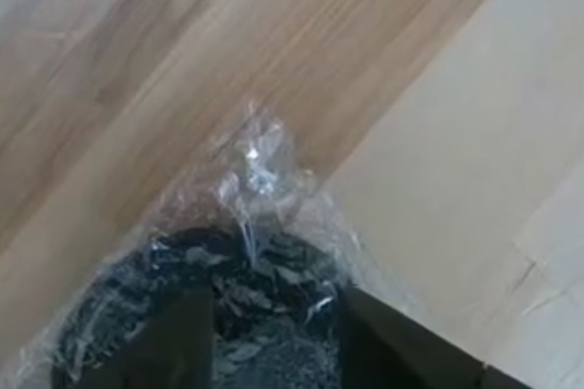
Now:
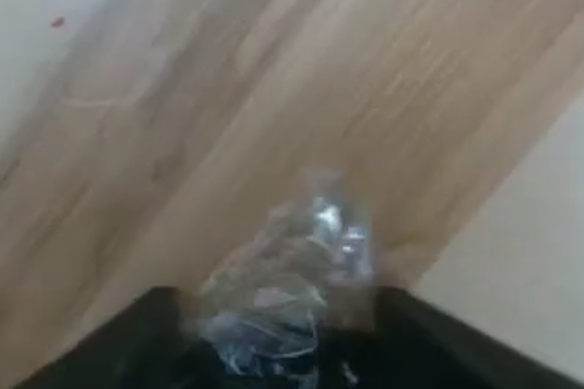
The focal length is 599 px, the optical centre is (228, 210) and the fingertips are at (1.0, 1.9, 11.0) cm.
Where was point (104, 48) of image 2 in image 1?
out of view
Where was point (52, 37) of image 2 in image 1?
out of view
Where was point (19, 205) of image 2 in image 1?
out of view
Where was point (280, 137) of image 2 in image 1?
[207, 72]
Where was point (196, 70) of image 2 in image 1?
[138, 12]
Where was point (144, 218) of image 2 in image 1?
[89, 133]
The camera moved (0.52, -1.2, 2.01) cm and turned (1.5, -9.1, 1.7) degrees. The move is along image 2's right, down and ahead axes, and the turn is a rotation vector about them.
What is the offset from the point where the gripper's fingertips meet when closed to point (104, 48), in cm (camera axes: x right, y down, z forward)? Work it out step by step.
In image 1: out of view, so can't triangulate
Estimated depth ≈ 9.3 cm
Right of the camera = (x - centre x) * depth / focal length = (104 - 228) * 9.3 / 599 = -1.9 cm
Down from the camera = (y - centre y) * depth / focal length = (48 - 210) * 9.3 / 599 = -2.5 cm
From the fingertips = (right, down, depth) - fingertips = (-1.9, -2.5, 9.3) - (1.0, 1.9, 11.0) = (-2.9, -4.4, -1.7) cm
Would the fingertips close on that exact spot? no
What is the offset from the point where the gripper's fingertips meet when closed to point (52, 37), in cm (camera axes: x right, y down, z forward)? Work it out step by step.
In image 1: out of view, so can't triangulate
Estimated depth ≈ 9.2 cm
Right of the camera = (x - centre x) * depth / focal length = (52 - 228) * 9.2 / 599 = -2.7 cm
Down from the camera = (y - centre y) * depth / focal length = (37 - 210) * 9.2 / 599 = -2.7 cm
From the fingertips = (right, down, depth) - fingertips = (-2.7, -2.7, 9.2) - (1.0, 1.9, 11.0) = (-3.7, -4.6, -1.8) cm
Would the fingertips close on that exact spot? no
